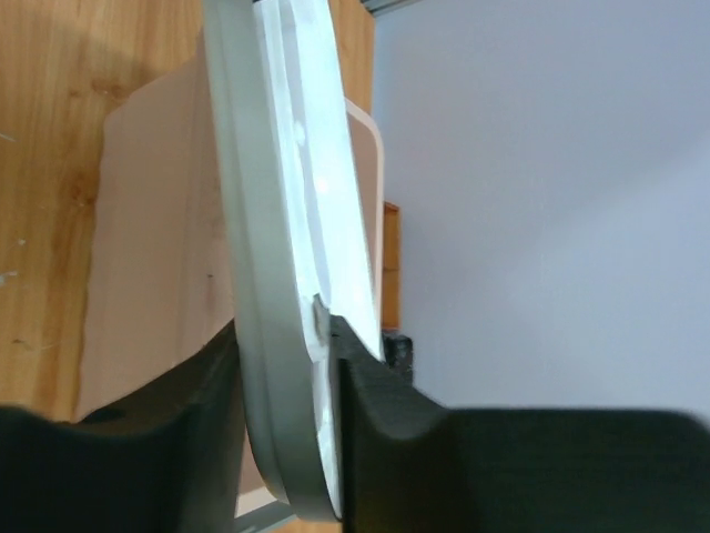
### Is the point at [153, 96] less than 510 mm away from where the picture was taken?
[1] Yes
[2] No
1

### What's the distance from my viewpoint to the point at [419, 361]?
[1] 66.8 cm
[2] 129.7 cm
1

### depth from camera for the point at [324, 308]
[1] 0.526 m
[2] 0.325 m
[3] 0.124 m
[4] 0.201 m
3

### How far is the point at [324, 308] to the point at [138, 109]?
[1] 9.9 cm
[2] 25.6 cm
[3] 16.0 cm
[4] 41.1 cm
2

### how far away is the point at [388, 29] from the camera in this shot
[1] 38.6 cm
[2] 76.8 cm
2

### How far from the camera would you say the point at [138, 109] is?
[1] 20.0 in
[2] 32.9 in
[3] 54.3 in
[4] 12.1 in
4

